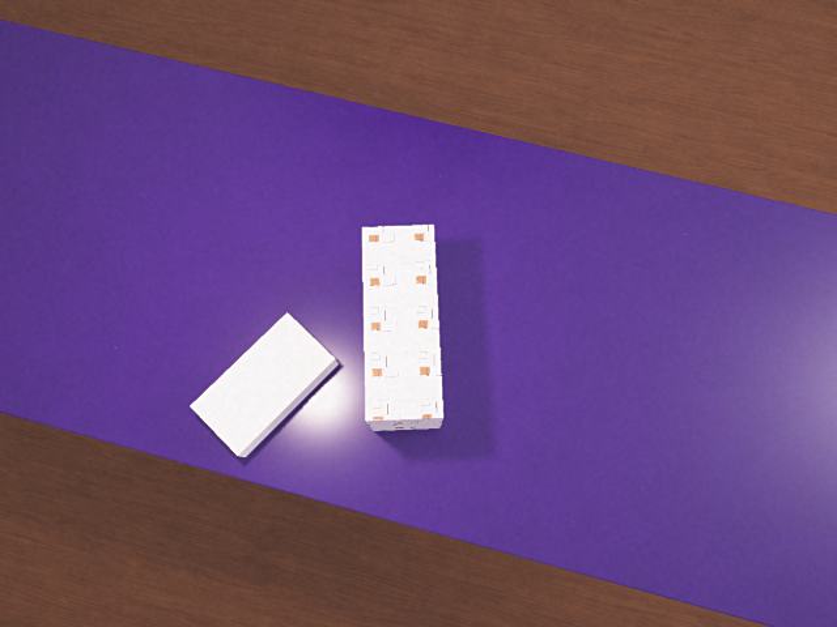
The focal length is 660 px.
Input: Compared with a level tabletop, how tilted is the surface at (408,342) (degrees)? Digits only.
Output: 0
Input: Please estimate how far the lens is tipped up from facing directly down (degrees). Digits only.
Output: 15
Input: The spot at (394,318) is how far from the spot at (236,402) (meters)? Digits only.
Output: 0.25
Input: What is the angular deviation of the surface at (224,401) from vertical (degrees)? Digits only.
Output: 90
